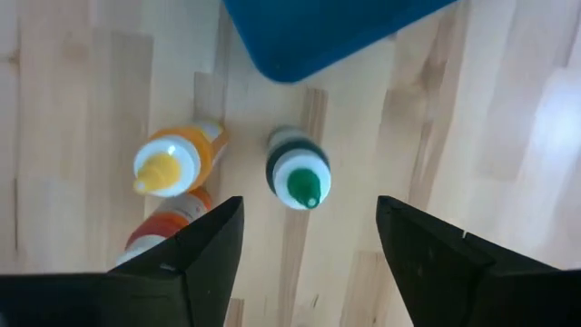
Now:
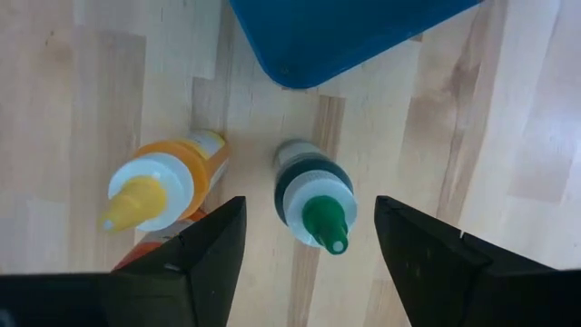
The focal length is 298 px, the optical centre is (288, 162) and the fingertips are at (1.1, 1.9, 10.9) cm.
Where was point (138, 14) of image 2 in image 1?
[147, 15]
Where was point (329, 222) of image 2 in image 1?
[307, 186]
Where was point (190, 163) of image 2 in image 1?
[197, 144]
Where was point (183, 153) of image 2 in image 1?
[192, 136]
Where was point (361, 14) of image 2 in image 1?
[342, 16]
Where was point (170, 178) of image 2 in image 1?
[184, 155]
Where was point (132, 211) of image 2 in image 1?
[157, 178]
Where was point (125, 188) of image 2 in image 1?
[150, 161]
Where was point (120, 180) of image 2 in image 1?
[145, 156]
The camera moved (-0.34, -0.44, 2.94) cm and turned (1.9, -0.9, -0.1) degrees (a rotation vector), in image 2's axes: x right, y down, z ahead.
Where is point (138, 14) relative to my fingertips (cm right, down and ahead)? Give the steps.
Match in image 1: (147, 15)
Lens distortion: small
Corrected for the turn = (147, 15) rotated by (-1.9, 0.9, 0.1) degrees = (155, 28)
Shift in x = 155 - 138 = 17 px
Pixels from centre = 155 - 288 = -133 px
Depth = (focal length * move right - pixels from centre * move ahead) / shift = (298 * (-0.34) - (-133) * 2.94) / 17 = (-101.32 - (-391.02)) / 17 = 289.7 / 17 = 17.0 cm
Right of the camera = (x - centre x) * depth / focal length = (138 - 288) * 17.0 / 298 = -8.6 cm
Down from the camera = (y - centre y) * depth / focal length = (14 - 162) * 17.0 / 298 = -8.4 cm
From the fingertips = (right, down, depth) - fingertips = (-8.6, -8.4, 17.0) - (1.1, 1.9, 10.9) = (-9.7, -10.3, 6.1) cm
Would closing now pinch that exact spot? no
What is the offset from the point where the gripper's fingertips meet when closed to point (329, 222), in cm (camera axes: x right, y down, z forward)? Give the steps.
Match in image 1: (307, 186)
Lens distortion: small
Corrected for the turn = (307, 186) rotated by (-1.9, 0.9, 0.1) degrees = (312, 196)
Shift in y = 196 - 222 = -26 px
Pixels from centre = 196 - 162 = 34 px
Depth = (focal length * move down - pixels from centre * move ahead) / shift = (298 * (-0.44) - 34 * 2.94) / (-26) = (-131.12 - 99.96) / (-26) = -231.08 / (-26) = 8.9 cm
Right of the camera = (x - centre x) * depth / focal length = (329 - 288) * 8.9 / 298 = 1.2 cm
Down from the camera = (y - centre y) * depth / focal length = (222 - 162) * 8.9 / 298 = 1.8 cm
From the fingertips = (right, down, depth) - fingertips = (1.2, 1.8, 8.9) - (1.1, 1.9, 10.9) = (0.1, -0.1, -2.0) cm
Would closing now pinch that exact spot? yes
